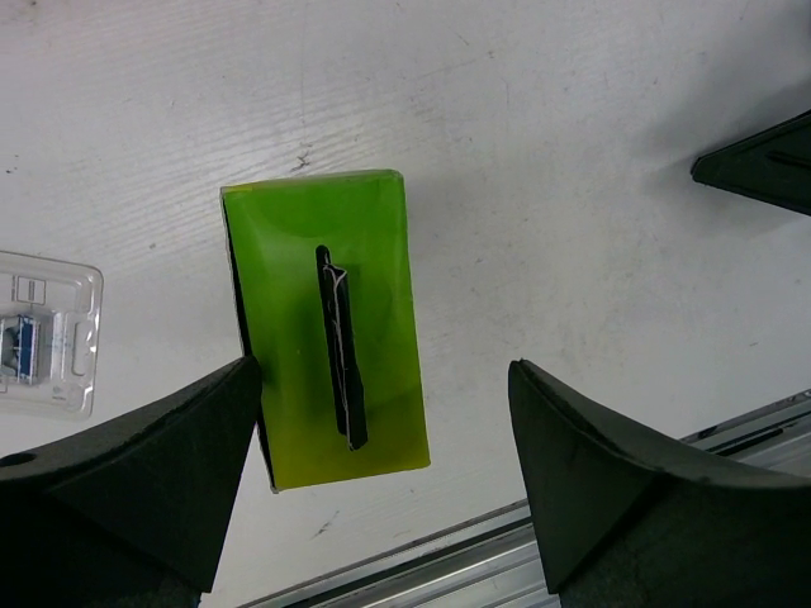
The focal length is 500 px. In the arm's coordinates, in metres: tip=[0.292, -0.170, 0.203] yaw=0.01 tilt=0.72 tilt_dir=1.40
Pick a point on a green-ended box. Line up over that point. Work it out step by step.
Green-ended box: pixel (347, 212)
Spot straight below the gripper: (385, 363)
Error right in the picture ≈ -0.011 m
Error up in the picture ≈ 0.046 m
Picture right, in the arm's axes = (cos(yaw), sin(yaw)) = (cos(0.01), sin(0.01)) = (1.000, 0.010)
Picture up, in the arm's axes = (-sin(yaw), cos(yaw)) = (-0.010, 1.000)
Move = error right * picture right + error up * picture up = -0.011 * (1.000, 0.010) + 0.046 * (-0.010, 1.000) = (-0.011, 0.046) m
Goal = tip + move = (0.292, -0.170) + (-0.011, 0.046) = (0.281, -0.124) m
Distance to move = sqrt((-0.011)^2 + 0.046^2) = 0.047 m
Lined up before the move (within 0.02 m)? 0.047 >= 0.02, so no
